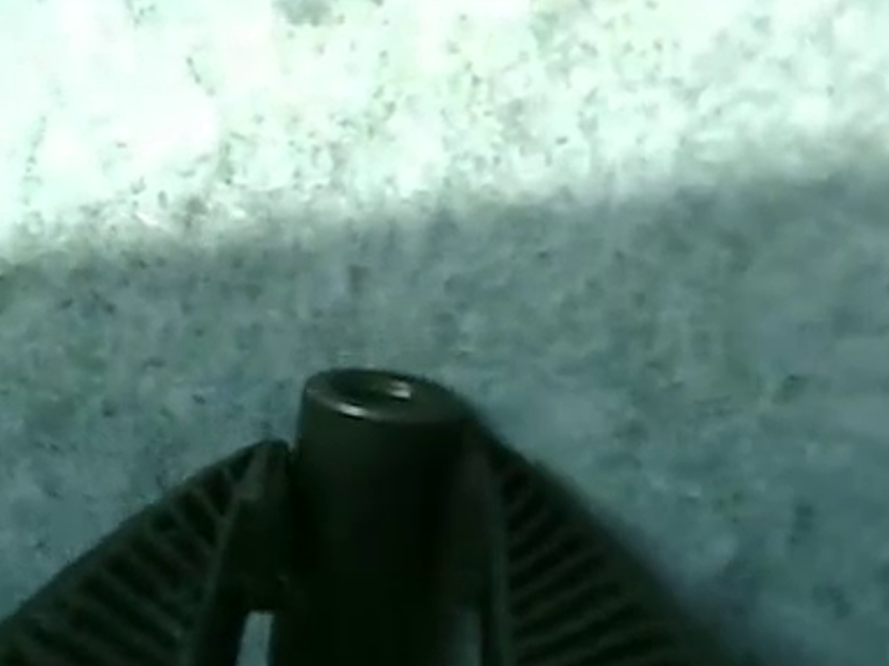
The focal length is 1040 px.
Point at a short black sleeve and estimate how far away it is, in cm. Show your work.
Location: (370, 567)
Edges: (292, 527), (440, 556)
Span in pixels = sqrt((440 - 292)^2 + (556 - 527)^2) = 151 px
True span: about 1.7 cm
Distance from the camera = focal length * true span / span in pixels = 1040 * 1.7 / 151 = 11.7 cm
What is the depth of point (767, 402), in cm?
10.9
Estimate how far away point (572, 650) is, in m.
0.090
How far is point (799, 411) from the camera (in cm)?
10.8
